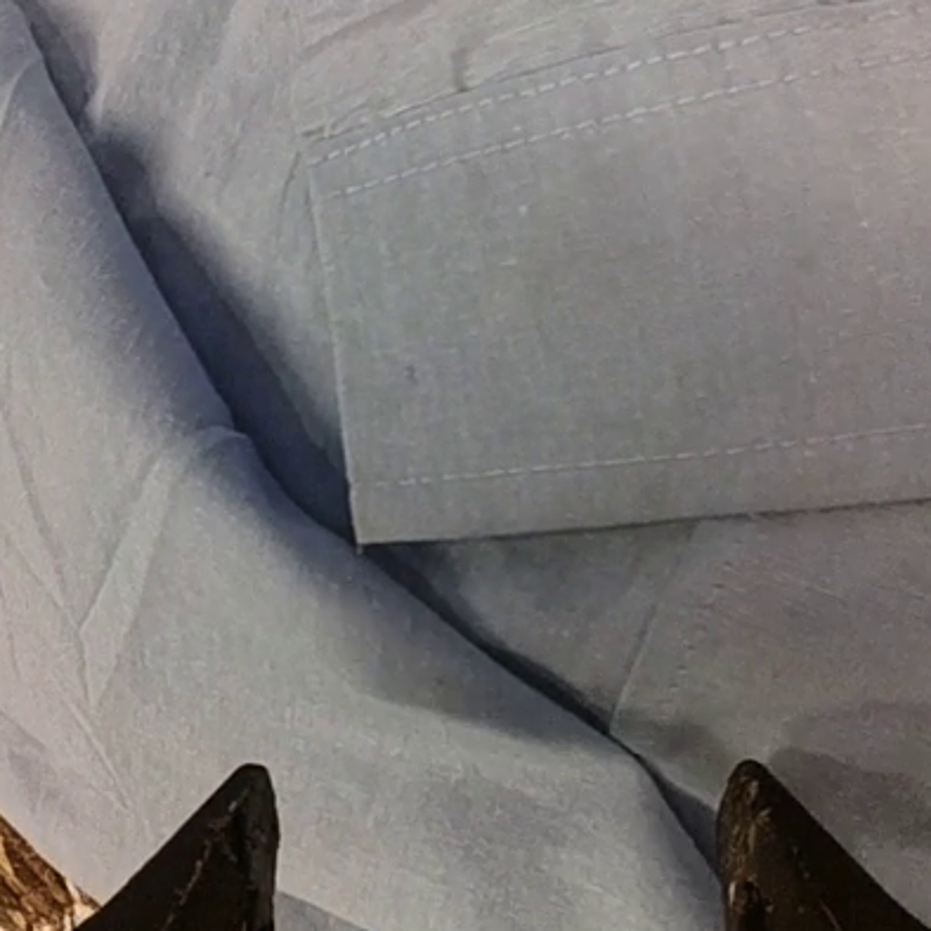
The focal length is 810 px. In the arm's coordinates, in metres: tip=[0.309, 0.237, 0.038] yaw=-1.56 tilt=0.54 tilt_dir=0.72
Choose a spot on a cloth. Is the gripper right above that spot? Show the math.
Cloth: at (79, 369)
Spot straight below the gripper: (516, 784)
Gap right in the image ≈ -0.083 m
Gap up in the image ≈ 0.056 m
Image right, in the arm's axes = (cos(yaw), sin(yaw)) = (cos(-1.56), sin(-1.56)) = (0.011, -1.000)
Image up, in the arm's axes = (-sin(yaw), cos(yaw)) = (1.000, 0.011)
Move = gap right × image right + gap up × image up = -0.083 × (0.011, -1.000) + 0.056 × (1.000, 0.011) = (0.055, 0.084) m
New position = tip + move = (0.309, 0.237) + (0.055, 0.084) = (0.364, 0.321) m
Length of the move = √(0.055² + 0.084²) = 0.100 m
Lined up (within 0.02 m)? 0.100 ≥ 0.02, so no
